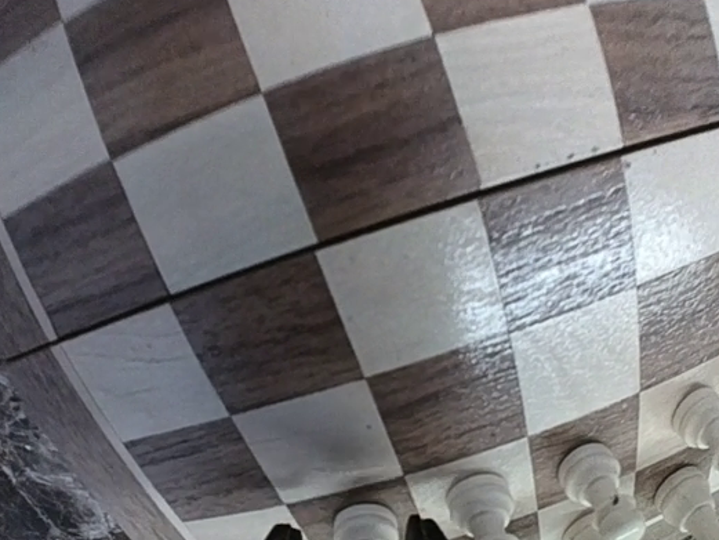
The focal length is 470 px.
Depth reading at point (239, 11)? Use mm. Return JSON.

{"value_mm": 71}

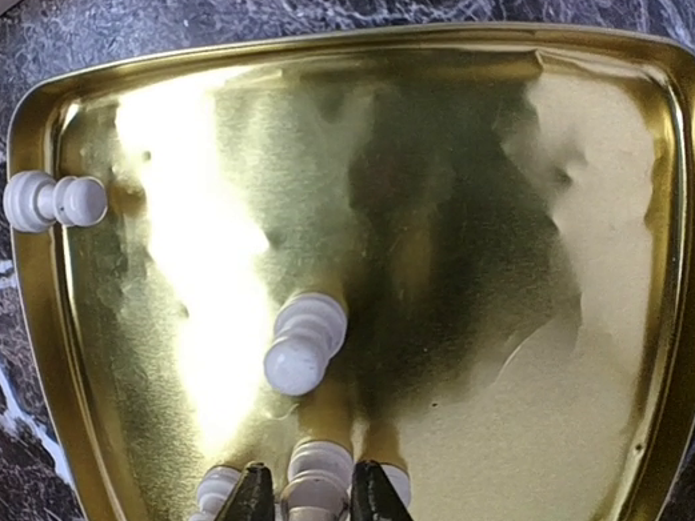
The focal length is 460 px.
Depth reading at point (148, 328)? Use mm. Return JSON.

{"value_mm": 110}

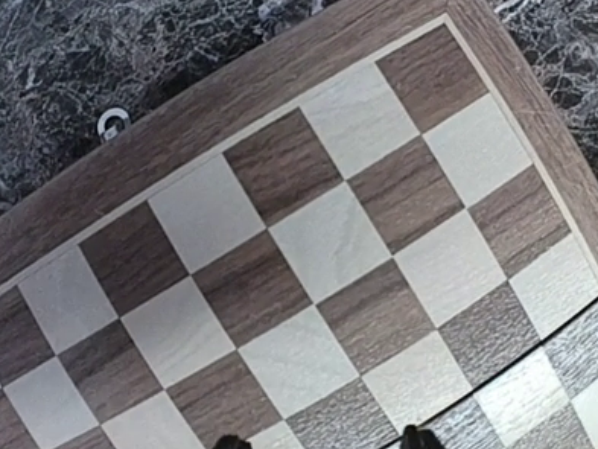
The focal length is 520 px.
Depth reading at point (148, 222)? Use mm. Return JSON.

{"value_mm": 175}

